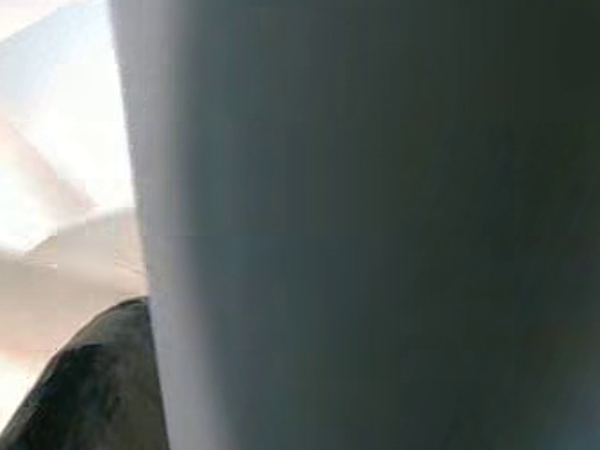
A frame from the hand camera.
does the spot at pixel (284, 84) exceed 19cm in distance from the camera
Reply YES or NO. NO
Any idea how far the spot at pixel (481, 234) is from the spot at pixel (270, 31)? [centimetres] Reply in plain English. I'd say 4cm.
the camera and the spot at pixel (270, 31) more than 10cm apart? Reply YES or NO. NO
